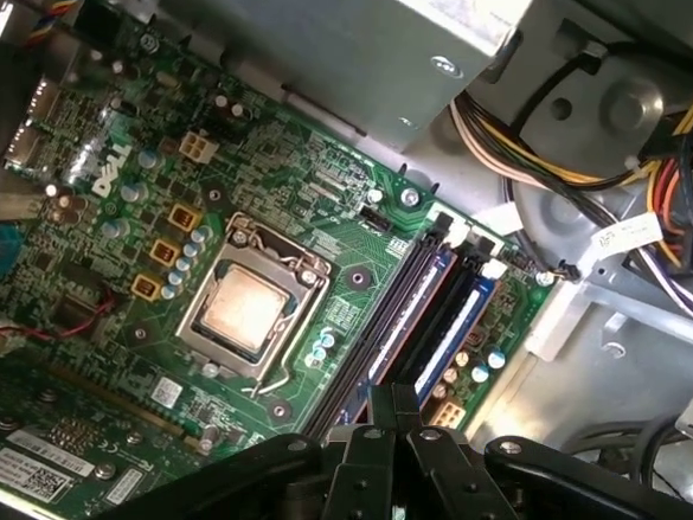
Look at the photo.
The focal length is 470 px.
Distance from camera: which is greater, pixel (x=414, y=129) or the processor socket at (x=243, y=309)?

processor socket at (x=243, y=309)

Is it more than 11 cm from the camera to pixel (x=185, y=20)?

yes

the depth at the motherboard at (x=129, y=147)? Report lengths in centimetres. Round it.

21

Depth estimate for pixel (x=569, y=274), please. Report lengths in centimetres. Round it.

21

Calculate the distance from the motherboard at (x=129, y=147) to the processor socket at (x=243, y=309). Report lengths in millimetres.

89

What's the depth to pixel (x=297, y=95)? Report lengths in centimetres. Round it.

21

